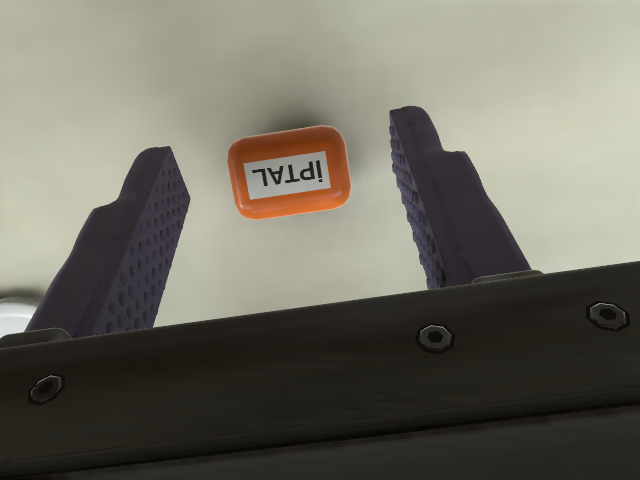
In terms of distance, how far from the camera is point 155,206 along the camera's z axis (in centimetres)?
12.8

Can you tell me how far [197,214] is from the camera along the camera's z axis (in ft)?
0.69

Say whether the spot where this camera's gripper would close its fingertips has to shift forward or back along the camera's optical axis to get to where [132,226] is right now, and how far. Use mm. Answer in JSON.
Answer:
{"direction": "back", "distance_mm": 35}

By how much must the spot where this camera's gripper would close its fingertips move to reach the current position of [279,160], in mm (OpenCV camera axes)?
(-2, 0, 5)

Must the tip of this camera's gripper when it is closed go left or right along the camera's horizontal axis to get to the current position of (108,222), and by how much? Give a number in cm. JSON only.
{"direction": "left", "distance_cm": 3.9}

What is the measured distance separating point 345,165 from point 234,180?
0.120 feet

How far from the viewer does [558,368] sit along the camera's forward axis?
0.06 meters

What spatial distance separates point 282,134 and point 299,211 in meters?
0.03

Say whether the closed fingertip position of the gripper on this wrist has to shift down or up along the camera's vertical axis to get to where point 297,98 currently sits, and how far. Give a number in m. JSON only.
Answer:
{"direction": "up", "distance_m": 0.032}

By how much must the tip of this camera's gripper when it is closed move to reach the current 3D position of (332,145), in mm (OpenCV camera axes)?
(15, -4, 5)

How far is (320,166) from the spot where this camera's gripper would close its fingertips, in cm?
1.2

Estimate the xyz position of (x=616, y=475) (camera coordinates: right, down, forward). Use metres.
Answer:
(0.027, 0.021, 0.045)

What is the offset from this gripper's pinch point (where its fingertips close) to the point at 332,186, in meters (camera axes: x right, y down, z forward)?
(0.015, 0.008, 0.007)

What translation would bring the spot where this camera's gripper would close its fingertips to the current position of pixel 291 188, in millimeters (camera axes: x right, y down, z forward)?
(2, 9, 7)

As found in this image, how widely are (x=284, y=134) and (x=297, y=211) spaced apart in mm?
25

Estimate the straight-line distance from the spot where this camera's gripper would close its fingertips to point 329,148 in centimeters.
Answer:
1.5

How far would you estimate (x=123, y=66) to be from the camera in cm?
19.9

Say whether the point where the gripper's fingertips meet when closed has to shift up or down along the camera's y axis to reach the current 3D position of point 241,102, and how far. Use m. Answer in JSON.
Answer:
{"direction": "up", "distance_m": 0.031}

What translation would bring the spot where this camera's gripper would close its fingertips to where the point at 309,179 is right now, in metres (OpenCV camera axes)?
(0.007, 0.006, 0.006)

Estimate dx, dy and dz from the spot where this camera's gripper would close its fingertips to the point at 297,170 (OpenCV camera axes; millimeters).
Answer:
(4, 3, 6)
